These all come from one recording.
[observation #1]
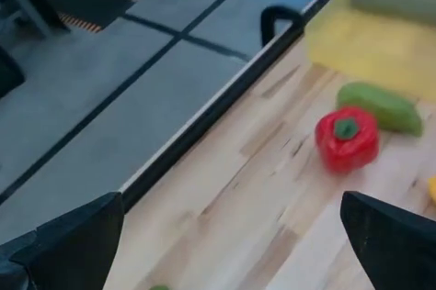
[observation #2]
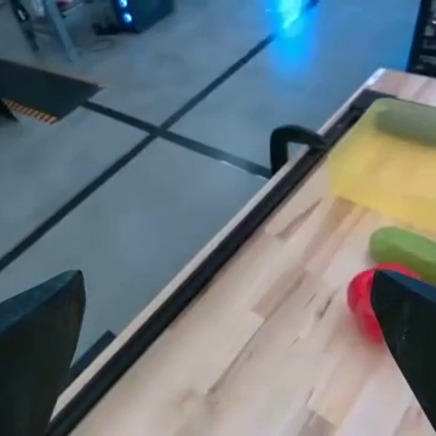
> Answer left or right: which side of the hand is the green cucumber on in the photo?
right
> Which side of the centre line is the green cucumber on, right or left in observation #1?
right
